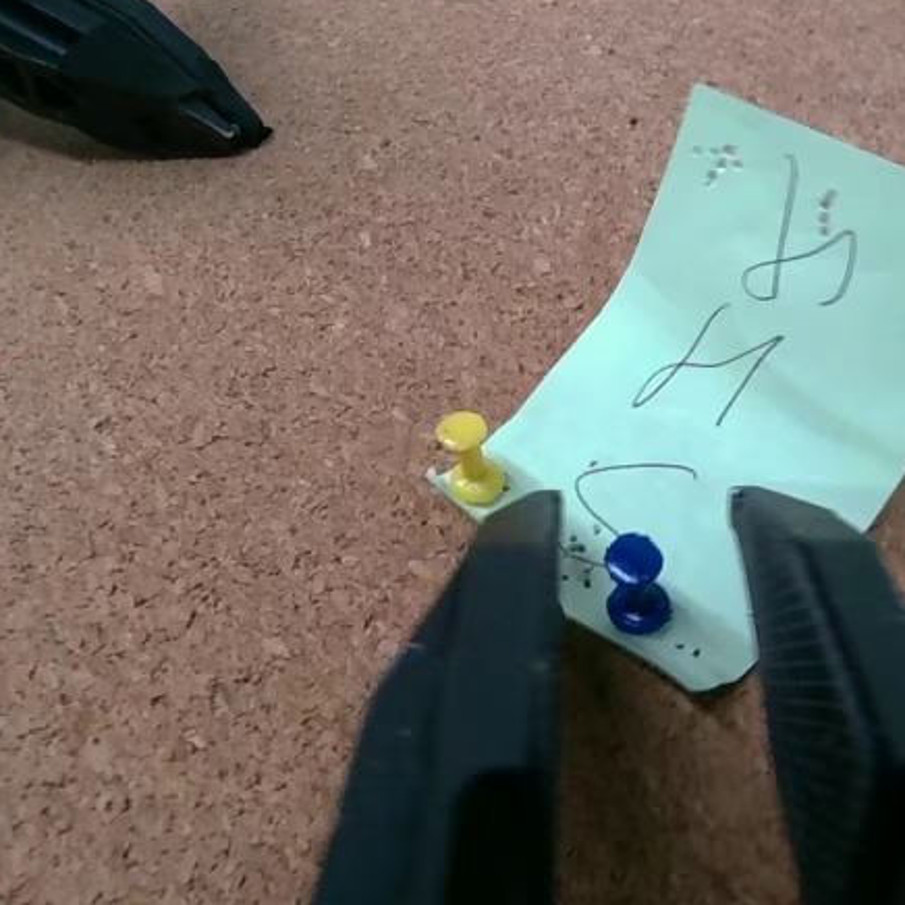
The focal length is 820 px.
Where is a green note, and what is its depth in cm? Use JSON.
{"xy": [814, 295], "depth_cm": 11.1}
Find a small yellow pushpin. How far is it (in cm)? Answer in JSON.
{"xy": [478, 478], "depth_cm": 11.3}
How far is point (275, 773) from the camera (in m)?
0.096
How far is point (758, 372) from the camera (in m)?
0.116
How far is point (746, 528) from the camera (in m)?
0.093
